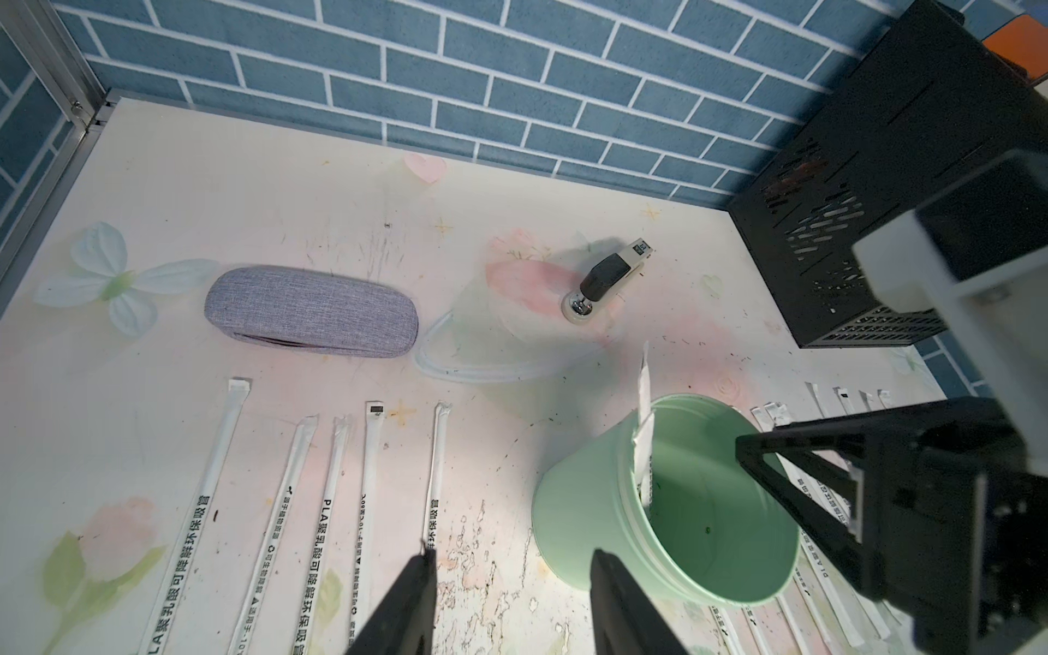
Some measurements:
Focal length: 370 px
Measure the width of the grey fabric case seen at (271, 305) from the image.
Somewhere near 6.3 centimetres.

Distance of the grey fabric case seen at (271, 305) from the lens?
It's 29.3 centimetres away.

